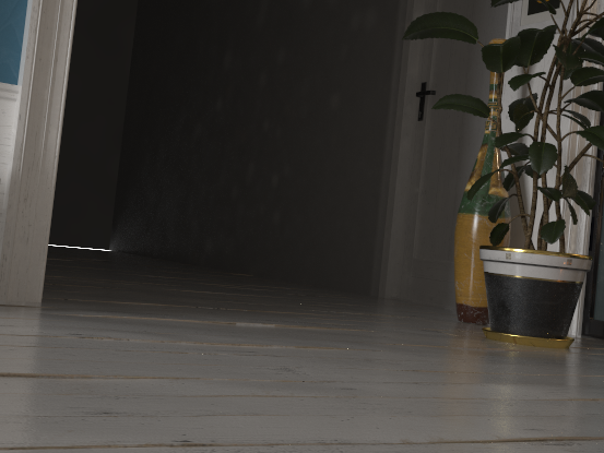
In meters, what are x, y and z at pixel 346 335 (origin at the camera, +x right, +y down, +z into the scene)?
(0.12, 0.30, 2.69)

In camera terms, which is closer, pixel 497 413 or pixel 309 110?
pixel 497 413

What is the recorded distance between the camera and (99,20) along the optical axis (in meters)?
8.93

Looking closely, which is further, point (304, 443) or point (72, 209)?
point (72, 209)

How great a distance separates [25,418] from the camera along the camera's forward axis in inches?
45.3

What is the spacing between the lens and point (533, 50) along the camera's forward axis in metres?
3.12

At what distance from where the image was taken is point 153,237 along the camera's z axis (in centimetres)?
809

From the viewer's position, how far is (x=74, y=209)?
889 centimetres

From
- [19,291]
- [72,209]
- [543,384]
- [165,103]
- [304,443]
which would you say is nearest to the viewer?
[304,443]

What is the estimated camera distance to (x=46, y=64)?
8.88ft

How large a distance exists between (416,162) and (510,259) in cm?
222

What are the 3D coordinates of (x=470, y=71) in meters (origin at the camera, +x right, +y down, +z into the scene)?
(0.85, -0.79, 4.86)

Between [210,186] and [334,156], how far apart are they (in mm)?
1750

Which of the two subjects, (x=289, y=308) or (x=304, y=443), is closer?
(x=304, y=443)

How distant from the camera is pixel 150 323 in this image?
8.07 feet

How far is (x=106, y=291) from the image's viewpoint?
343 centimetres

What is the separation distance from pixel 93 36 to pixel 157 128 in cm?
132

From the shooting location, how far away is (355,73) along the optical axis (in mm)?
5569

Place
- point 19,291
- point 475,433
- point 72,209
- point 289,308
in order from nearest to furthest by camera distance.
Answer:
point 475,433 → point 19,291 → point 289,308 → point 72,209

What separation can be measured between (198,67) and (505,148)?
4815 mm

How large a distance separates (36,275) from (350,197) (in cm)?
297

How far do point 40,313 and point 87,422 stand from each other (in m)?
1.32

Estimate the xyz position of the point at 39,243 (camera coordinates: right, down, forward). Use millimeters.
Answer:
(-735, 48, 2722)
